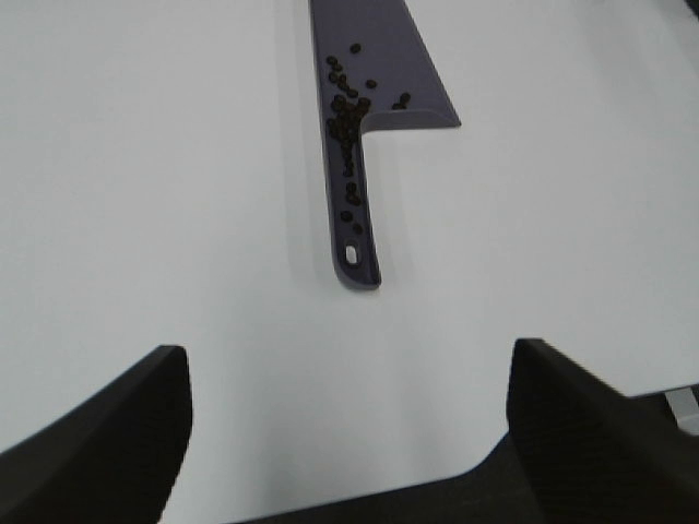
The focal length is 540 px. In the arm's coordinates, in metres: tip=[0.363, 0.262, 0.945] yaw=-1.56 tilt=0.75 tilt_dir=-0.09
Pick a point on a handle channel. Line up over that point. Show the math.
Handle channel: at (352, 195)
Where the gripper would land: (305, 426)
Offset right in the image ≈ 0.028 m
Offset up in the image ≈ 0.157 m
Image right, in the arm's axes = (cos(yaw), sin(yaw)) = (cos(-1.56), sin(-1.56)) = (0.011, -1.000)
Image up, in the arm's axes = (-sin(yaw), cos(yaw)) = (1.000, 0.011)
Move = offset right * image right + offset up * image up = 0.028 * (0.011, -1.000) + 0.157 * (1.000, 0.011) = (0.157, -0.026) m
Goal = tip + move = (0.363, 0.262) + (0.157, -0.026) = (0.520, 0.236) m
Length of the move = sqrt(0.157^2 + (-0.026)^2) = 0.159 m
Already lined up (within 0.02 m)? 0.159 >= 0.02, so no
